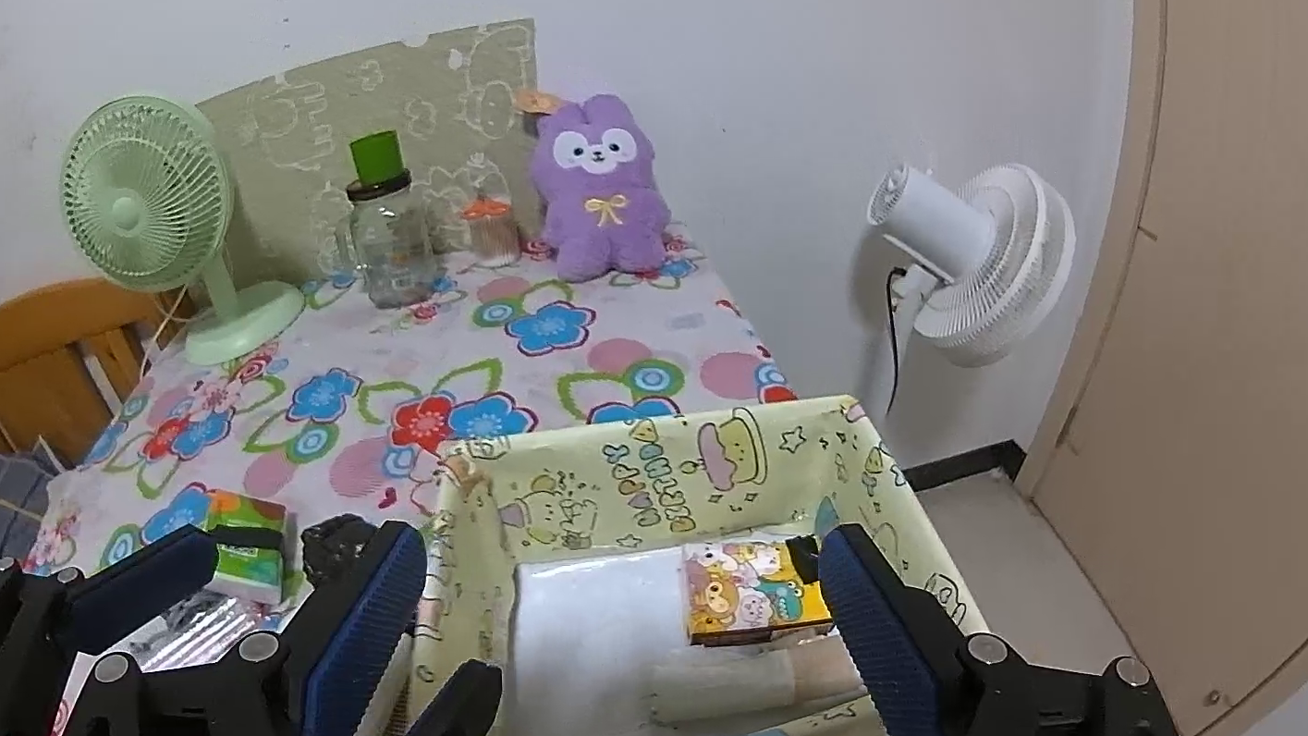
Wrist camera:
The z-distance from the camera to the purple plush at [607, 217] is 0.576 metres.
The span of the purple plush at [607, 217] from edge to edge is 0.121 metres.
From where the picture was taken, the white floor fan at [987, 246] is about 0.591 metres away.
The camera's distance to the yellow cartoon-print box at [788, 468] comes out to 0.274 metres.
